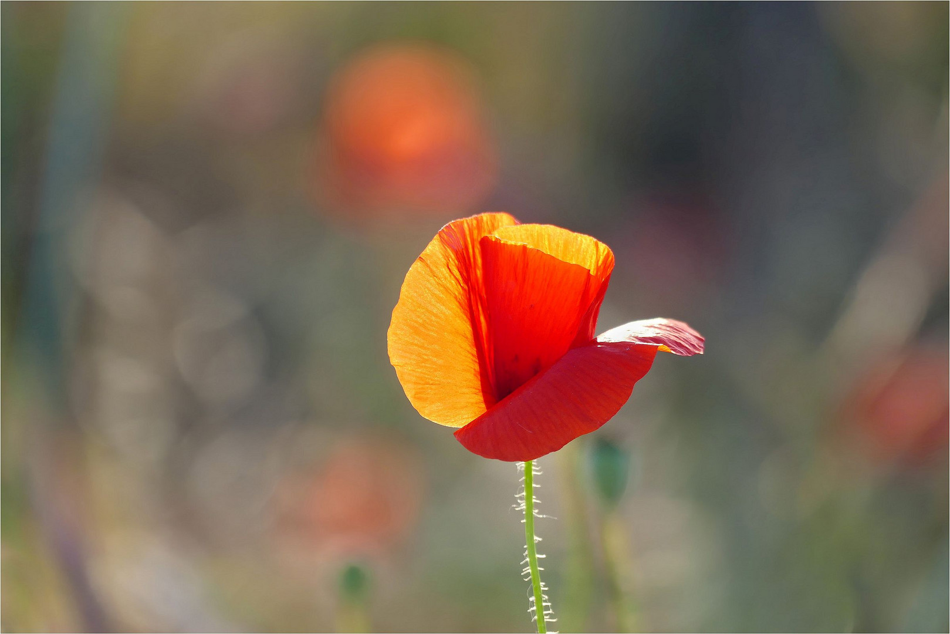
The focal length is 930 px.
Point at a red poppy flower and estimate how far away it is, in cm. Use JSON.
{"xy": [520, 336], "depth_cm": 18.7}
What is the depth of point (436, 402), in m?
0.18
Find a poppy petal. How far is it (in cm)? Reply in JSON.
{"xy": [446, 325], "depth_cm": 18.3}
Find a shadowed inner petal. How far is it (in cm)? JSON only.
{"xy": [530, 308], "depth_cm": 18.5}
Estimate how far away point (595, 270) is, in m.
0.19
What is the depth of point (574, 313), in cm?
18.4
